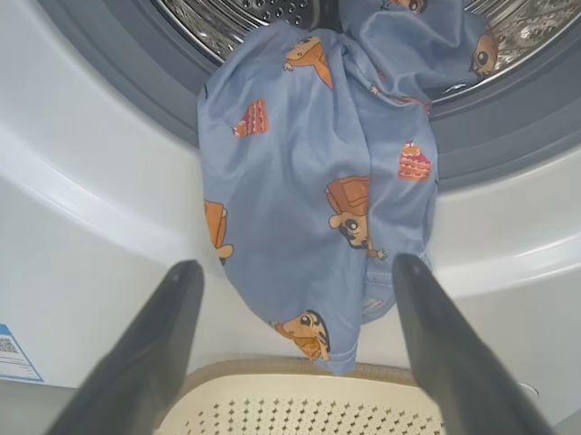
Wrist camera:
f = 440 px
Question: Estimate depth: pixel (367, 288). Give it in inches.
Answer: 10.7 inches

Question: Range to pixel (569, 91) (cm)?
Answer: 22.4 centimetres

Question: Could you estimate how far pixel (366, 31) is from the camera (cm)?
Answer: 28.2 centimetres

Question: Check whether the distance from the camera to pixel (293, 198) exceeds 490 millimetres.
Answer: No

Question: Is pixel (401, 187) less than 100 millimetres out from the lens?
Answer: No

